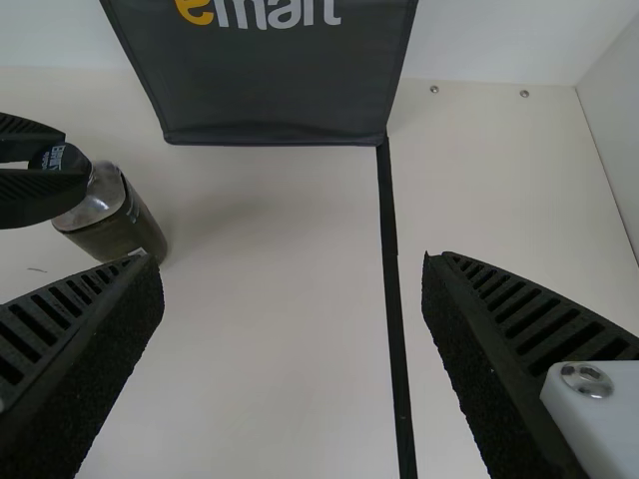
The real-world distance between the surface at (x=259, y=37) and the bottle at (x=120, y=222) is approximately 21.5 cm.
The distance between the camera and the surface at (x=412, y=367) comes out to 41.7 cm.
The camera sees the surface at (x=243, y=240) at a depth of 47.0 cm.
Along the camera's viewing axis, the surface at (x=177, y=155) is 51.9 cm out.
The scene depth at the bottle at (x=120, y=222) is 32.7 cm.
